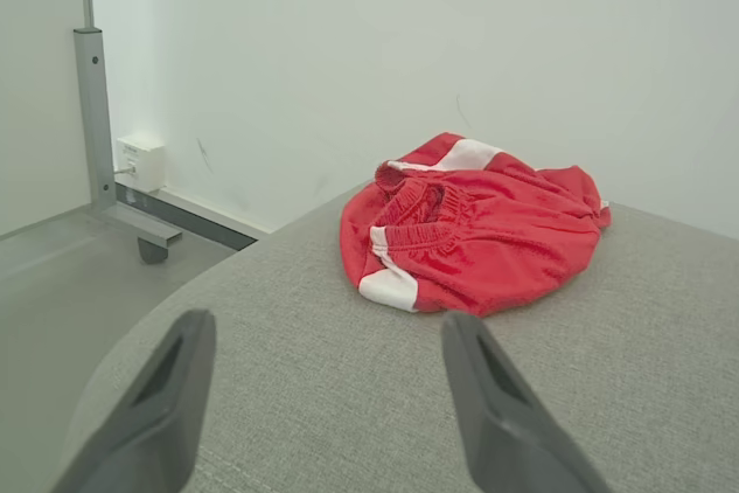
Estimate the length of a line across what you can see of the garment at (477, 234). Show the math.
Real size ≈ 17.1 cm
Edge pixels: (349, 200), (588, 265)
Apparent size = √((588 - 349)² + (265 - 200)²) = 248 px
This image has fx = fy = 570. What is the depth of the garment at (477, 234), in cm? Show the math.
Depth = focal length · real size / apparent size = 570 · 17.1 / 248 = 39.3 cm
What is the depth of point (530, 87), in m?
0.720
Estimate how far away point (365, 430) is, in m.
0.278
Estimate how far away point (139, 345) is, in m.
0.336
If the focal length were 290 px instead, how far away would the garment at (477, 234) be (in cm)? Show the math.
Depth = focal length · real size / apparent size = 290 · 17.1 / 248 = 20.0 cm
